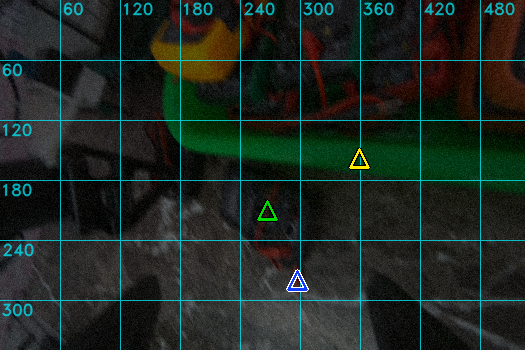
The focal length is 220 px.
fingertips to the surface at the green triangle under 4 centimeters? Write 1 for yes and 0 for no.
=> 0
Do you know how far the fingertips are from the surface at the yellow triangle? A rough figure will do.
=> roughly 8 centimeters
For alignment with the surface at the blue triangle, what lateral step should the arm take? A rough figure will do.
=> right 3 centimeters
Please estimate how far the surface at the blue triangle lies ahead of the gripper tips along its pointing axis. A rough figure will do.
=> roughly 9 centimeters
